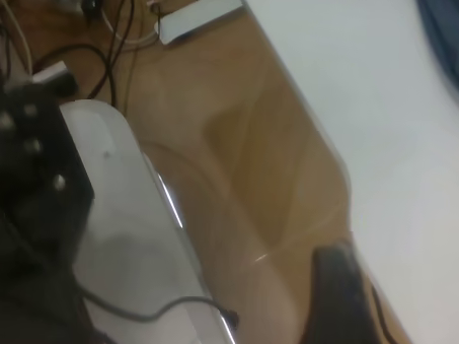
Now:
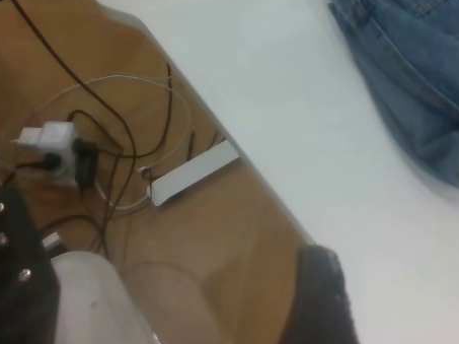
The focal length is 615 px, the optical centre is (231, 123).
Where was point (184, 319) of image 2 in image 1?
[185, 155]
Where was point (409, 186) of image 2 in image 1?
[440, 104]
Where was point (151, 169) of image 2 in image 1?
[160, 4]
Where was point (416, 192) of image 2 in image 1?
[447, 111]
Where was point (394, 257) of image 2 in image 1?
[414, 174]
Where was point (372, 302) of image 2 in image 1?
[386, 216]
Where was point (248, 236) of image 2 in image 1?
[252, 84]
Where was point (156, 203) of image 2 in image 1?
[164, 41]
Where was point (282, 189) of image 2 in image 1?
[312, 94]
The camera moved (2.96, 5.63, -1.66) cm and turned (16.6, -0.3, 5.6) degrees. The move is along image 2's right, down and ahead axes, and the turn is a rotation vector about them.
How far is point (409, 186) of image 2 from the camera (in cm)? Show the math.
In image 1: (440, 104)
Lens distortion: small
With the camera's turn undone = (440, 104) rotated by (-16.6, 0.3, -5.6) degrees = (456, 264)
Shift in y = 264 - 186 = 78 px
Pixels from centre = 264 - 123 = 141 px
Depth = (focal length × move down - pixels from centre × move ahead) / shift = (615 × 5.63 - 141 × (-1.66)) / 78 = (3462.45 - (-234.06)) / 78 = 3696.51 / 78 = 47.4 cm
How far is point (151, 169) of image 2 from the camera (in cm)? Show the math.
In image 1: (160, 4)
Lens distortion: small
With the camera's turn undone = (160, 4) rotated by (-16.6, 0.3, -5.6) degrees = (162, 191)
Shift in y = 191 - 169 = 22 px
Pixels from centre = 191 - 123 = 68 px
Depth = (focal length × move down - pixels from centre × move ahead) / shift = (615 × 5.63 - 68 × (-1.66)) / 22 = (3462.45 - (-112.88)) / 22 = 3575.33 / 22 = 162.5 cm
